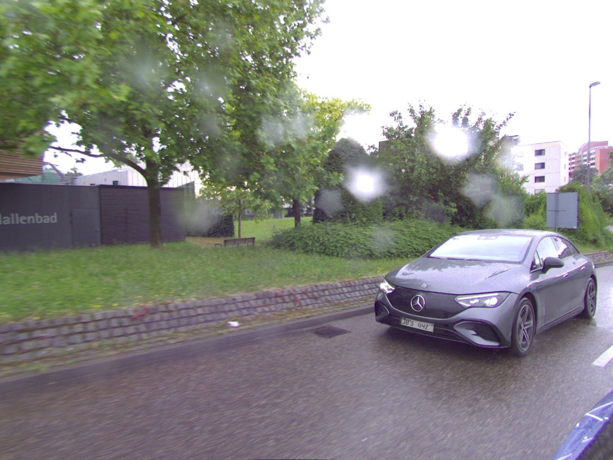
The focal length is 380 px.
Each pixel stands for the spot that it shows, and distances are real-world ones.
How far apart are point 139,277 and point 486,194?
1332 cm

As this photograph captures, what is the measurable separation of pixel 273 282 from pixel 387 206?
8.14 m

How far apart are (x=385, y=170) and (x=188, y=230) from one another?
19.5m

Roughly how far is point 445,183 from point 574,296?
341 inches

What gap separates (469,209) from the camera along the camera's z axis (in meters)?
14.9

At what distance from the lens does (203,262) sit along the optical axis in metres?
7.21

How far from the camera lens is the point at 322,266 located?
8.33 meters

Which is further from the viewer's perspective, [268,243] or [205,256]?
[268,243]

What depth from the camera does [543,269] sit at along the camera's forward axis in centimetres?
526

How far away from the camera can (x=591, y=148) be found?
2424cm

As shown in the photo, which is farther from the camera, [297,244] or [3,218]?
[3,218]

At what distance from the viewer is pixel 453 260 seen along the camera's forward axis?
5.51 m

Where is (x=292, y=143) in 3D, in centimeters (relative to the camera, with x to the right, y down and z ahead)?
(-34, -204, 935)

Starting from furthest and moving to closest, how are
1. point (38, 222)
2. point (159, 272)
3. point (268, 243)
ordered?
point (38, 222) > point (268, 243) > point (159, 272)

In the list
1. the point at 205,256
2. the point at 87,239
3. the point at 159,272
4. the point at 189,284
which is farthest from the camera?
the point at 87,239

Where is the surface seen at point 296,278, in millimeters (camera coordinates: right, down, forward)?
(-187, 864, 7074)

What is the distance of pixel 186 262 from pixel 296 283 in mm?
2353

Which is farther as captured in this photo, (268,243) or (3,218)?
(3,218)

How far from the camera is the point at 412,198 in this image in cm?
1309

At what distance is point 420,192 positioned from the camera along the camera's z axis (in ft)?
44.5

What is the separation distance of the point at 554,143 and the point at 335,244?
8821cm

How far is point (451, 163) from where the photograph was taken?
1307 cm

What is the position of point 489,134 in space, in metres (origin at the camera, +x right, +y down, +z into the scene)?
(6.53, -3.28, 13.80)
